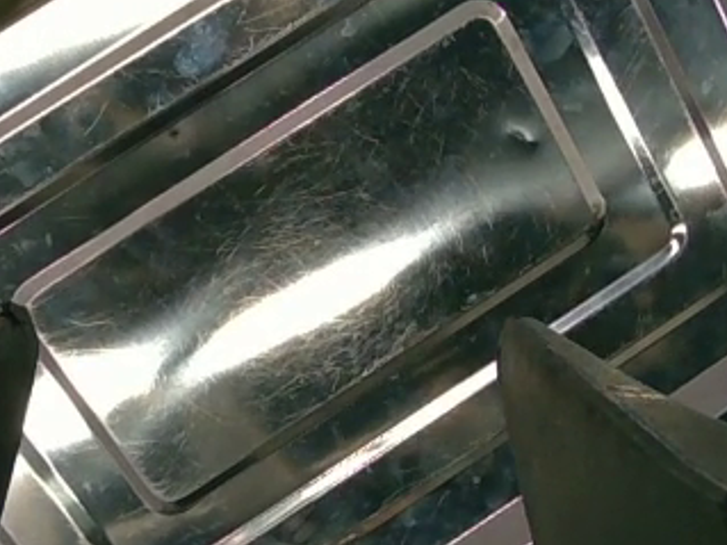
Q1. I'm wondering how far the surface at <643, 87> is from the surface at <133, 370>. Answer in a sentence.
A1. The distance separating the surface at <133, 370> and the surface at <643, 87> is roughly 18.7cm.

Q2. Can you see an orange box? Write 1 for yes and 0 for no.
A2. 0

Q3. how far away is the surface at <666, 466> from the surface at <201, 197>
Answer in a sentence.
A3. The 3D distance between the surface at <201, 197> and the surface at <666, 466> comes to 20.1cm.

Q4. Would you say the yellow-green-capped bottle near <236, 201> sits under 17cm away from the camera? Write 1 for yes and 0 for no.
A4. I can't answer that: there isn't a yellow-green-capped bottle in the photo.

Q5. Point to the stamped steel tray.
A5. <320, 197>

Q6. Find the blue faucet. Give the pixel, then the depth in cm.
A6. I don't see the blue faucet anywhere in the frame.

